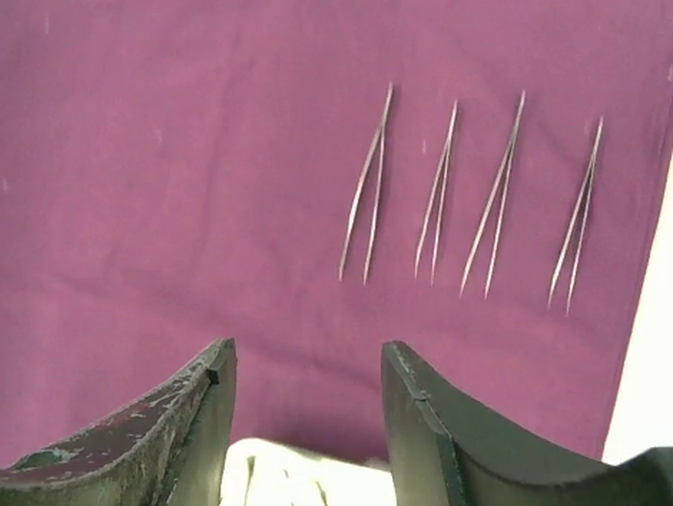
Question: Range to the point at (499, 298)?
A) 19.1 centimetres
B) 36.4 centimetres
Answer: B

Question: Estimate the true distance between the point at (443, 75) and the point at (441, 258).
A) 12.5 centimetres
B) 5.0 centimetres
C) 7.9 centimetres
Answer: A

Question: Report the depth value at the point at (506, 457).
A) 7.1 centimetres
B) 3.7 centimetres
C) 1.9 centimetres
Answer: A

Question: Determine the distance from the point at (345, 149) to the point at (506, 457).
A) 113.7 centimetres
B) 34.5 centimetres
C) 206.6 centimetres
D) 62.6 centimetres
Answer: B

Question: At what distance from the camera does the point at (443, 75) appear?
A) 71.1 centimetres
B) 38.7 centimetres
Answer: B

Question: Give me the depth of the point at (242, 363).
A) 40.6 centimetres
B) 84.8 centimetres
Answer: A

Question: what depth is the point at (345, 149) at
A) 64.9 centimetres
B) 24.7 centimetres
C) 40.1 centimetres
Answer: C

